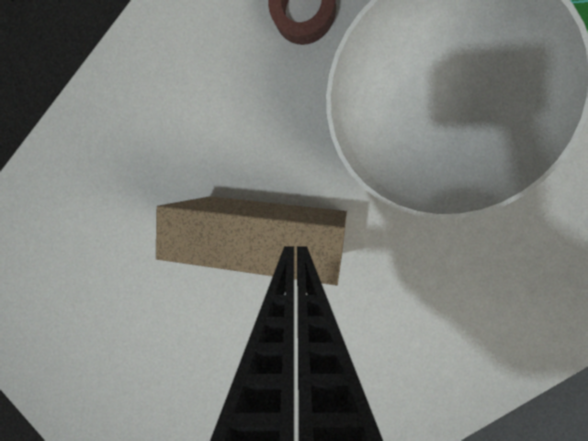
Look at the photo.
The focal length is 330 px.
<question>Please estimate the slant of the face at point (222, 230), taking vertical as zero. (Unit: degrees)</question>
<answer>90</answer>
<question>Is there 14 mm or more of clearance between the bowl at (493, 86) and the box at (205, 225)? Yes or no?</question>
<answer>Yes</answer>
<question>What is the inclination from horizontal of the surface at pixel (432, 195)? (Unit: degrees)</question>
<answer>60</answer>
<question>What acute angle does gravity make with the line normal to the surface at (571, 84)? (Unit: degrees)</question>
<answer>78</answer>
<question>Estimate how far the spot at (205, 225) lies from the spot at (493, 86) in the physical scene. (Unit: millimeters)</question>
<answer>237</answer>
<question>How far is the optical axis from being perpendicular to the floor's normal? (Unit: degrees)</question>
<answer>77</answer>
